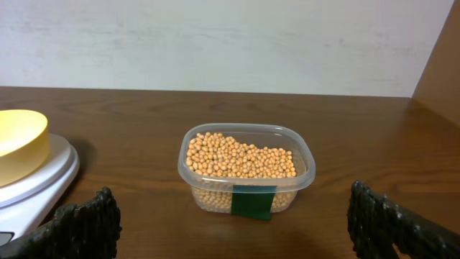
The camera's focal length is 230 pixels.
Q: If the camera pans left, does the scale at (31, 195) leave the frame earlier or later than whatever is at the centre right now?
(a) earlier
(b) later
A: b
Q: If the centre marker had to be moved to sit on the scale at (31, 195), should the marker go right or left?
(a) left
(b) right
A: a
